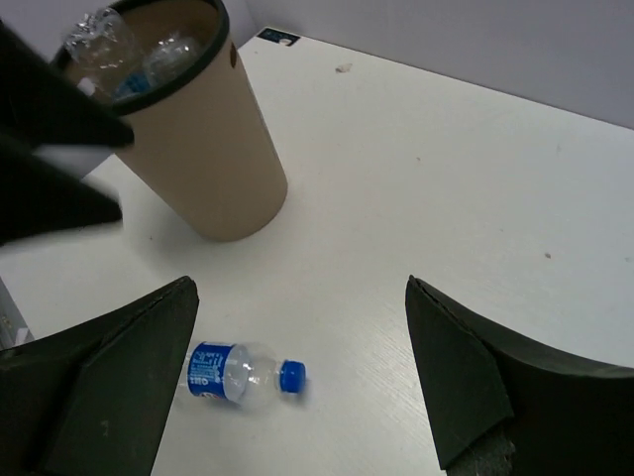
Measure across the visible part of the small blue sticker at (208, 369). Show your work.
Actual span ≈ 5.1 cm
Endpoints: (205, 396), (212, 343)
Apparent span = √((212 − 205)² + (396 − 343)²) = 53 px
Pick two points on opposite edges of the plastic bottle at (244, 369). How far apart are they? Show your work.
Actual span ≈ 6.0 cm
Endpoints: (237, 403), (250, 344)
Apparent span = √((250 − 237)² + (403 − 344)²) = 60 px
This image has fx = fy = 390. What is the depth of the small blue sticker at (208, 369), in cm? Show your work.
Depth = focal length × actual span / apparent span = 390 × 5.1 / 53 = 37.5 cm
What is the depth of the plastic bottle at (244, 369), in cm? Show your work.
Depth = focal length × actual span / apparent span = 390 × 6.0 / 60 = 39.0 cm
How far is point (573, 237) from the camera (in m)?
0.422
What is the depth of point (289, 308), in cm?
46.3
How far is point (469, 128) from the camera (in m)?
0.542
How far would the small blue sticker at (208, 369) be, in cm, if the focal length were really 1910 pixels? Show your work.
Depth = focal length × actual span / apparent span = 1910 × 5.1 / 53 = 183.8 cm
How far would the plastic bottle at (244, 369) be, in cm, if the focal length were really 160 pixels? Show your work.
Depth = focal length × actual span / apparent span = 160 × 6.0 / 60 = 16.0 cm
